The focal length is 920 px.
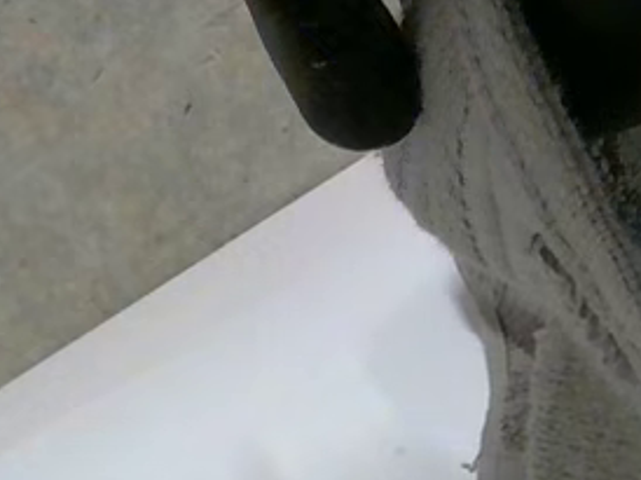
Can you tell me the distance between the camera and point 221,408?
445mm

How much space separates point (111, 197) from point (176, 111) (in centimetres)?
7.7

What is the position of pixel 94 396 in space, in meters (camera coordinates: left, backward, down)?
(0.131, -0.548, 0.092)

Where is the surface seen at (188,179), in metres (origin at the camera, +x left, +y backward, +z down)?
(0.095, -0.676, -0.044)

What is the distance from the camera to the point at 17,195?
64.8 centimetres

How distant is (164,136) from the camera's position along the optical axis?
0.67 meters

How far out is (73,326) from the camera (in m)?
0.68

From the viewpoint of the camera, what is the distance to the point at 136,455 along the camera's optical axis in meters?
0.45

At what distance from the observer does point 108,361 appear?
59.2 centimetres

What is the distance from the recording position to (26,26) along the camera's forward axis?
62.7cm

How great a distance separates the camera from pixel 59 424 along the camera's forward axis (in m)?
0.54

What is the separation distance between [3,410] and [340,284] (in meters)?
0.26

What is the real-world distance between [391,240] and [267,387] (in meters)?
0.13

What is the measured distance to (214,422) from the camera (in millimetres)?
434

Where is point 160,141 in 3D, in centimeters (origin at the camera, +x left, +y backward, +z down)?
(11.4, -66.6, -7.1)
